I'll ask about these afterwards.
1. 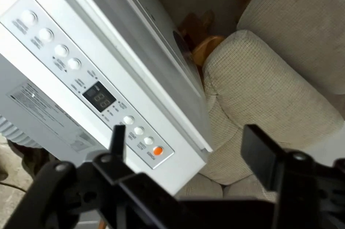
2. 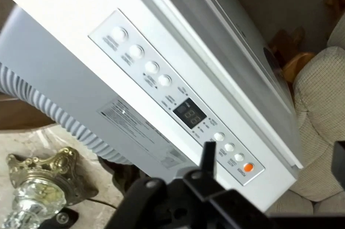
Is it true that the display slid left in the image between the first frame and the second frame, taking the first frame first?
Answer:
no
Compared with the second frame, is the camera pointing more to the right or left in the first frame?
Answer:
right
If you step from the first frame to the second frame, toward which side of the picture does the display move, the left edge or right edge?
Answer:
right edge
